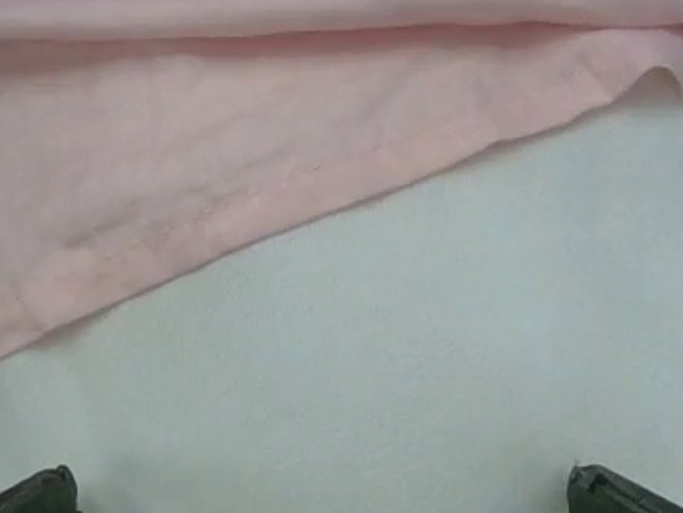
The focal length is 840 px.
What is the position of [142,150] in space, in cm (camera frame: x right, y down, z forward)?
(-4.1, -2.1, 17.4)

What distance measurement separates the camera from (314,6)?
0.563 feet

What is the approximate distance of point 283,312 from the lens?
160 mm

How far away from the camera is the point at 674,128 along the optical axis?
0.570ft

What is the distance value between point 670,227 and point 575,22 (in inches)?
1.81

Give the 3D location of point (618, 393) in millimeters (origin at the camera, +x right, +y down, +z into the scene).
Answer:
(51, 25, 153)

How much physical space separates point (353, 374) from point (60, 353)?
0.058 metres

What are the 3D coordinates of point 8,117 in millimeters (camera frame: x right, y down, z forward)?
(-71, -29, 181)

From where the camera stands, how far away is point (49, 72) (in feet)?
0.598

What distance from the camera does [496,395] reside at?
0.153 metres

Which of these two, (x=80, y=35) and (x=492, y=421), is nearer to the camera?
(x=492, y=421)

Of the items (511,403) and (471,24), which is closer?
(511,403)

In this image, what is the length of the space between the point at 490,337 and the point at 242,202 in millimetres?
55

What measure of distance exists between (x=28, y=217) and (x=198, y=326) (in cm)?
4.4

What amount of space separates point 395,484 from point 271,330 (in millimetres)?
37

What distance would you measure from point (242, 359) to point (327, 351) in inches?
0.64

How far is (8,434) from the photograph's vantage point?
0.160m

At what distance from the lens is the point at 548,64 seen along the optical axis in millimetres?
174

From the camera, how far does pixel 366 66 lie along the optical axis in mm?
176

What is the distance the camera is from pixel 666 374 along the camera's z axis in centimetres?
15.4

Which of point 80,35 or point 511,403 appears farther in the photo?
point 80,35
